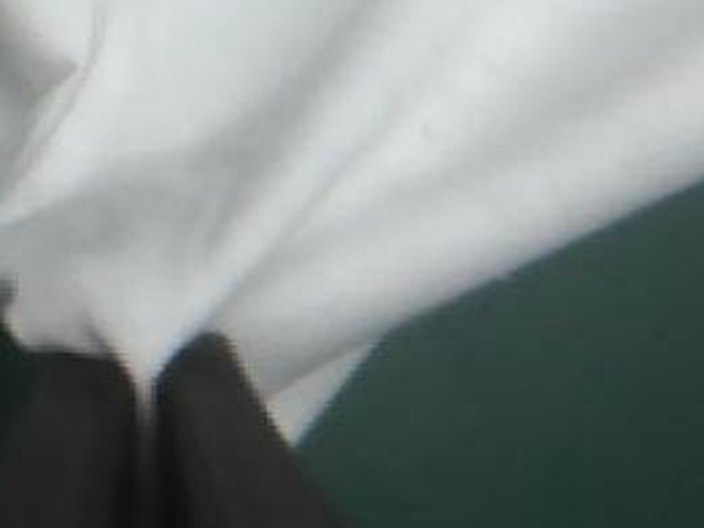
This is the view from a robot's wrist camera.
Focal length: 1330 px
What's the distance to point x=136, y=518 from the camera position? Tell me briefly.
Answer:
Roughly 0.110 meters.
Calculate the distance from point x=74, y=440 to point x=214, y=445. Tell me briefly.
Answer:
The distance is about 0.010 meters.
Tell me the distance from the camera to point x=84, y=521. Tell me briefly.
Answer:
0.087 meters from the camera.
If I'm looking through this camera, how far away is point x=214, y=445? Tell me briefly.
Answer:
Roughly 0.096 meters from the viewpoint.
Where along the depth axis is point x=74, y=440, counting from the camera? Tell me briefly.
Answer:
Close to 0.095 meters.
Between point x=136, y=518 and point x=103, y=497, how far is it? Tell me briefly.
Answer:
Looks like 0.019 meters.
Tell me the distance from the camera to point x=103, y=497. Tell me briefly.
Answer:
Roughly 0.092 meters from the viewpoint.
